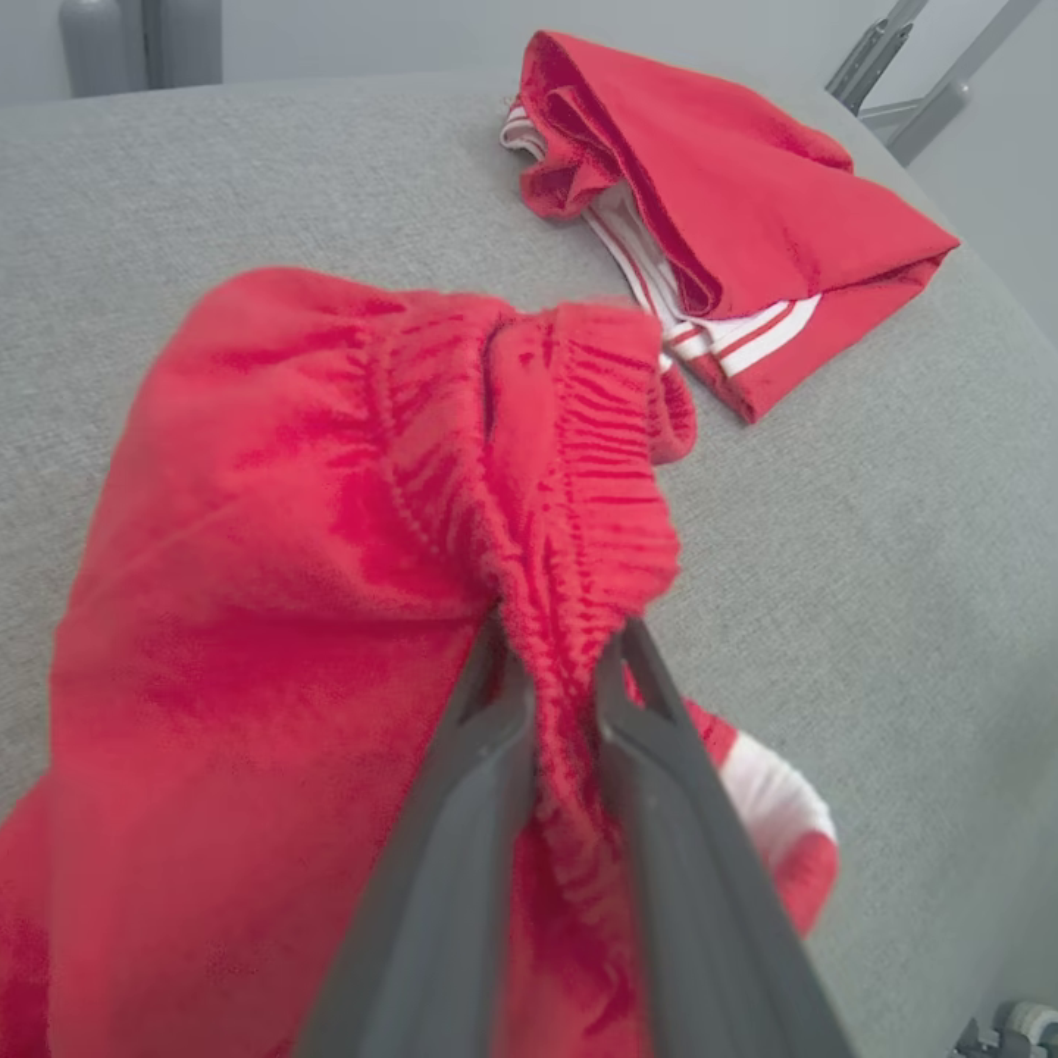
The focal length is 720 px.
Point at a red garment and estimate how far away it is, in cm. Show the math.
Position in the image: (773, 252)
Edge pixels: (524, 65), (860, 337)
Apparent size = √((860 − 524)² + (337 − 65)²) = 432 px
True size ≈ 20.7 cm
Depth = focal length × true size / apparent size = 720 × 20.7 / 432 = 34.5 cm
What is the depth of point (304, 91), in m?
0.309
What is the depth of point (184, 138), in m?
0.270
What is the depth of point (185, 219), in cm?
25.0
